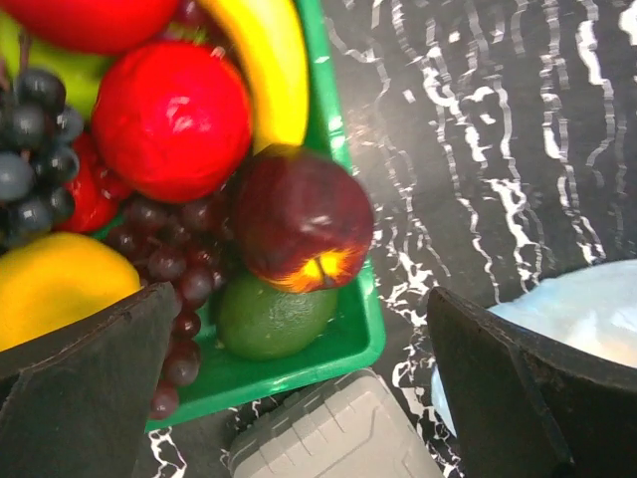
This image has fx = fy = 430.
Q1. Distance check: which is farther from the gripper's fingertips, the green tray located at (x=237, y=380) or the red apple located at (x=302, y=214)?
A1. green tray

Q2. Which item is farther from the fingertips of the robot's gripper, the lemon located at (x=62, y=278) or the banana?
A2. banana

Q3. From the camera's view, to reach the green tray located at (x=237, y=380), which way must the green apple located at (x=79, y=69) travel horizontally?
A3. right

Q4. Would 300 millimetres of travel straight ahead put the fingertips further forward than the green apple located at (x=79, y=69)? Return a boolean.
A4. True

